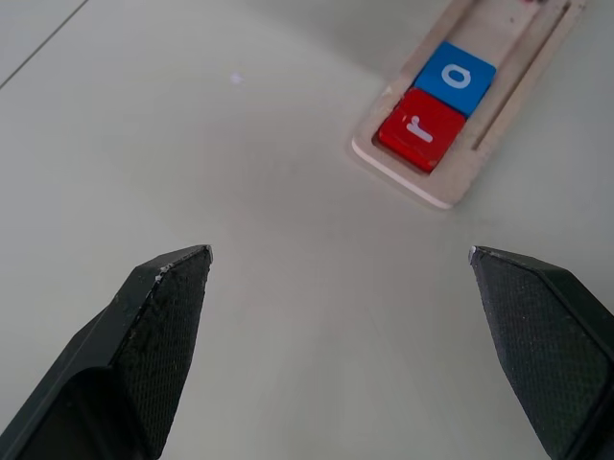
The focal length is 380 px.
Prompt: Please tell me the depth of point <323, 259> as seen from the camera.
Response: approximately 17.1 cm

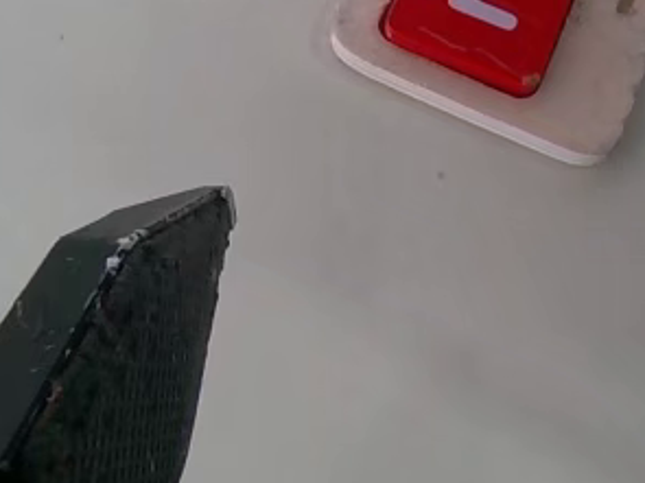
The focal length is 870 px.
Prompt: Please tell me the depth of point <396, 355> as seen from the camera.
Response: approximately 13.9 cm

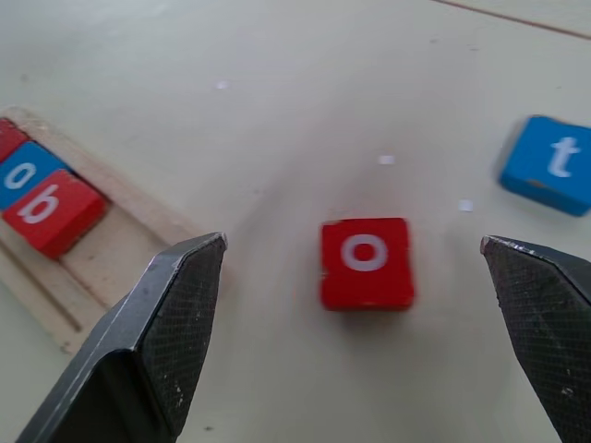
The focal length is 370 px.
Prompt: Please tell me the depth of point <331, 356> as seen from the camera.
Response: approximately 11.2 cm

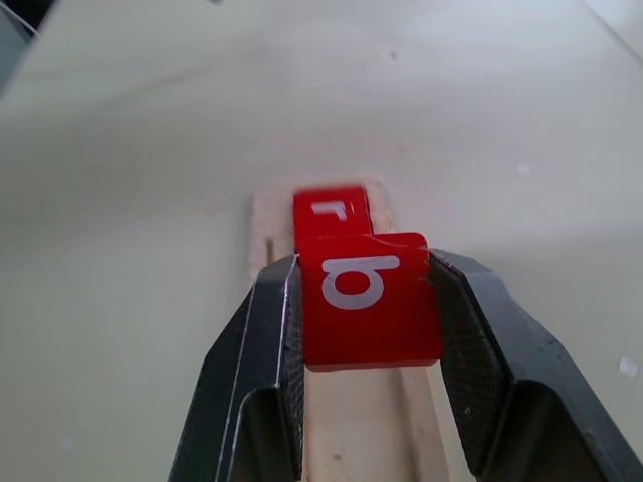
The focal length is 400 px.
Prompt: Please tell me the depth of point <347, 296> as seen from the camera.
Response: approximately 9.4 cm

